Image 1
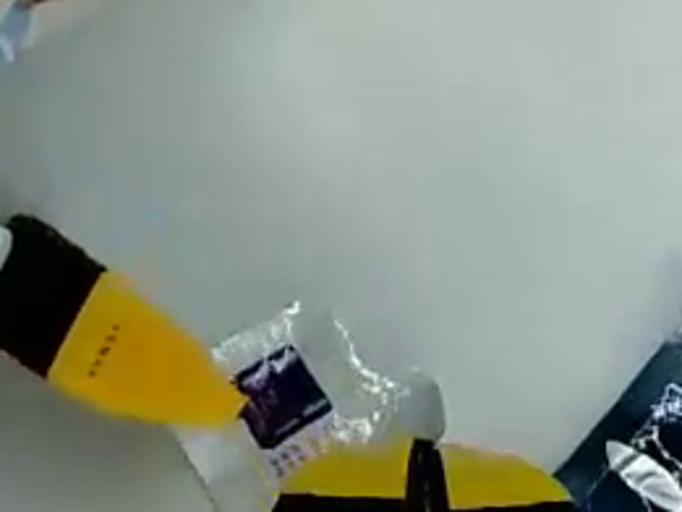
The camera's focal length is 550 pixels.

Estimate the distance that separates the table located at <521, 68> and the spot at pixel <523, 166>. 5.9 centimetres.
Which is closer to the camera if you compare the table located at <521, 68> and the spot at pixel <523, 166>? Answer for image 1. The spot at pixel <523, 166>.
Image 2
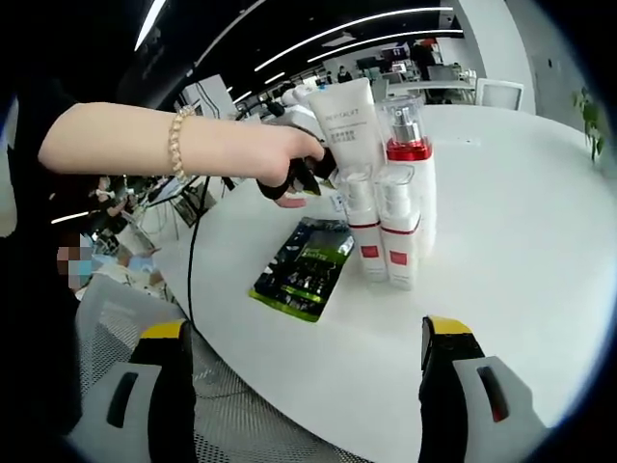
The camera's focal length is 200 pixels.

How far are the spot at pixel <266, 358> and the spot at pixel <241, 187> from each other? 59.0 centimetres.
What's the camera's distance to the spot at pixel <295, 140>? 20.4 centimetres.
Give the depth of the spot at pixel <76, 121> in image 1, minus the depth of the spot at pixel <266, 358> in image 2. 8.3 centimetres.
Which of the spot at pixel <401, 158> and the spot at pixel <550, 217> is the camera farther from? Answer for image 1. The spot at pixel <401, 158>.
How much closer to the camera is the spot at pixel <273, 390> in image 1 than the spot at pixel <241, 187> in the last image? 51.9 centimetres.
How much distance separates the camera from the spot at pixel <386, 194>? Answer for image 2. 12.8 centimetres.
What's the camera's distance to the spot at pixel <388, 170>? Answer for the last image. 13.1 centimetres.
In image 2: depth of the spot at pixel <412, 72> 296.1 centimetres.
